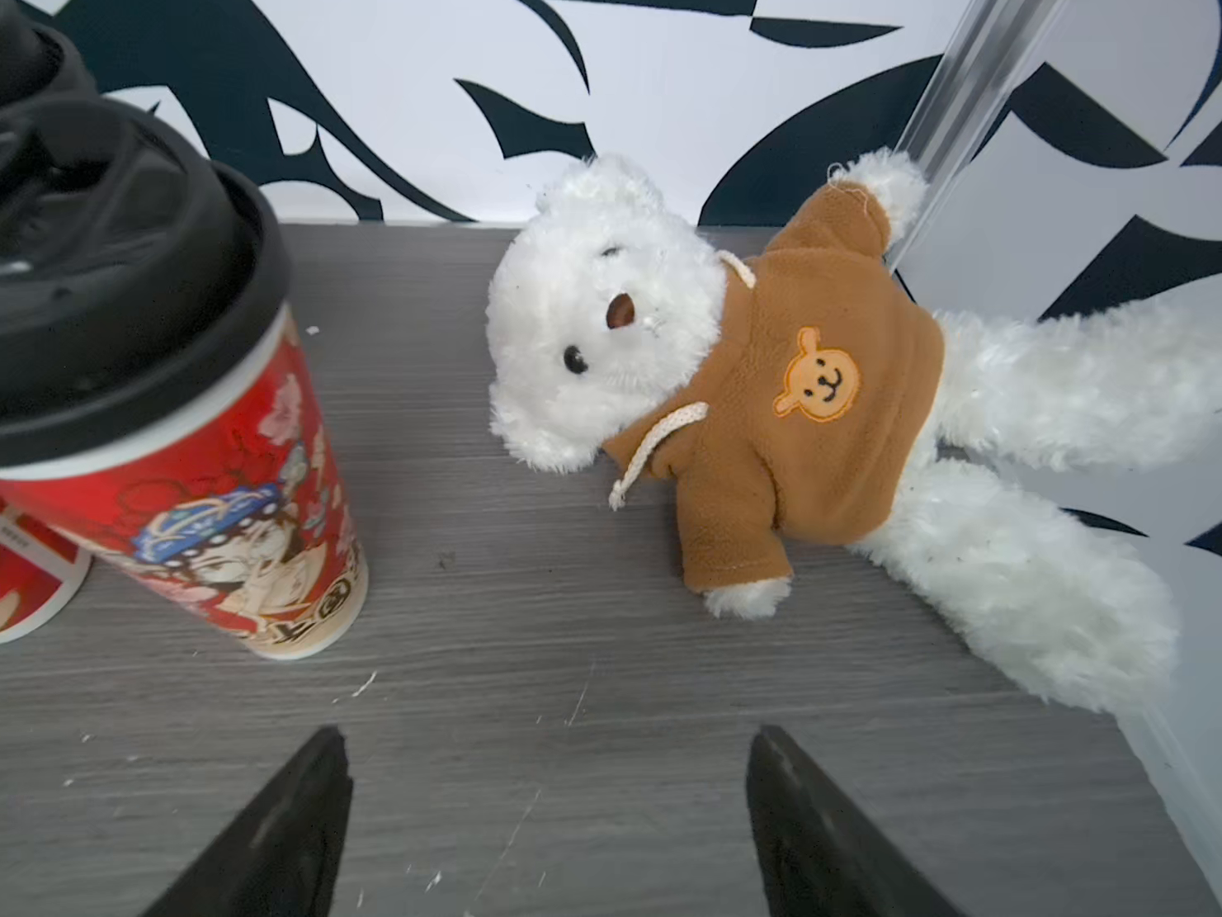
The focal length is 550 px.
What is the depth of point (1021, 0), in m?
0.354
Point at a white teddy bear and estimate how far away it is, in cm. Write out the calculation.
Location: (772, 381)
Endpoints: (490, 304), (1135, 467)
Apparent span = √((1135 - 490)² + (467 - 304)²) = 665 px
True span ≈ 29.0 cm
Distance from the camera = focal length × true span / apparent span = 550 × 29.0 / 665 = 24.0 cm
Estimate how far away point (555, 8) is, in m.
0.361
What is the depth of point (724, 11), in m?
0.368
